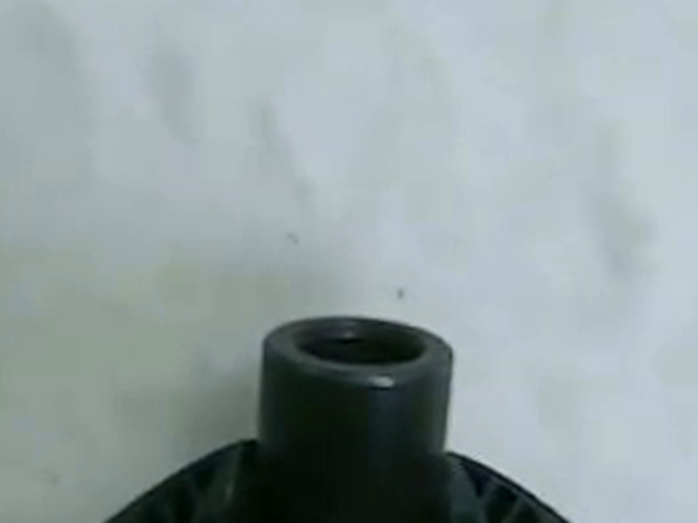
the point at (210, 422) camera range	134 millimetres
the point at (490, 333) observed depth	133 millimetres
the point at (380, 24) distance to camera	132 millimetres
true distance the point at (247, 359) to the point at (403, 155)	29 millimetres
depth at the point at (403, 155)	132 millimetres
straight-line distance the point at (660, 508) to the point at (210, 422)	53 millimetres
